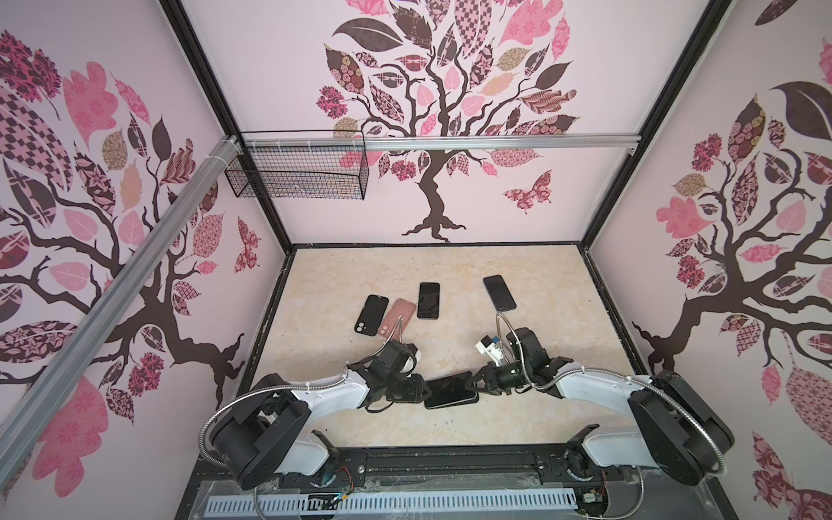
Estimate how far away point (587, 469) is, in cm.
66.4
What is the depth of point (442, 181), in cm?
109.0
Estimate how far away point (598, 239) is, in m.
1.221
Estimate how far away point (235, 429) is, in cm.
43.9
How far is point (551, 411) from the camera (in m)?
0.843
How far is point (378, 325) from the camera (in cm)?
99.7
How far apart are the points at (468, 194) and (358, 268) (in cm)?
48.3
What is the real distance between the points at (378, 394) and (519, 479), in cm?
39.9
